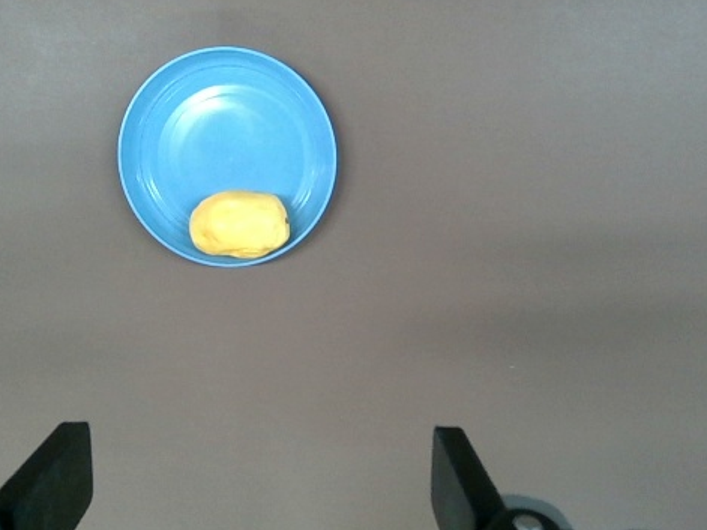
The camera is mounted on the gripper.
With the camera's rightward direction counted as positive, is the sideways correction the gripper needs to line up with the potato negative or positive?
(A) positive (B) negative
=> B
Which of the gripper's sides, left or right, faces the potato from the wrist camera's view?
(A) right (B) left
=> B
